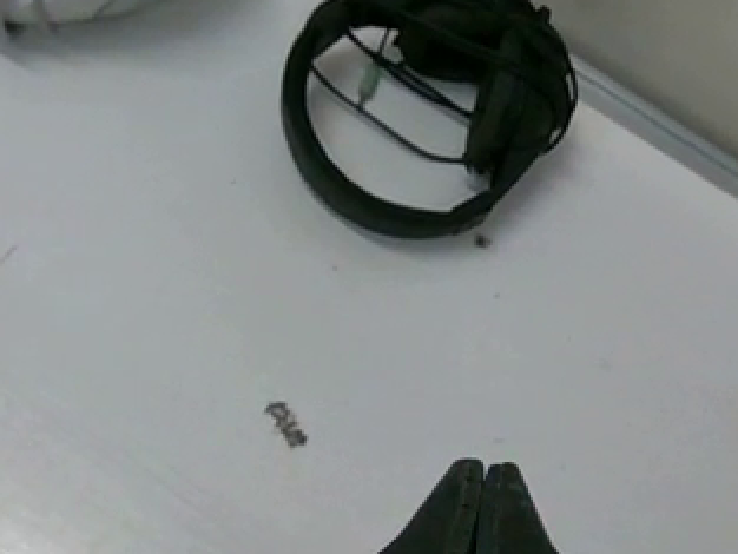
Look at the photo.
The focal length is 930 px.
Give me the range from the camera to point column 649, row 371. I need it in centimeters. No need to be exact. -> 54
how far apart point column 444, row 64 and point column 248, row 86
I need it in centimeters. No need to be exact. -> 12
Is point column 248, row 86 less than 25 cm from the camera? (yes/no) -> no
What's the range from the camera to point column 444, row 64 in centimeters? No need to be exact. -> 62
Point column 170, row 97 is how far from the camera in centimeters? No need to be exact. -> 60
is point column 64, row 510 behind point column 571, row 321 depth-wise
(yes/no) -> no
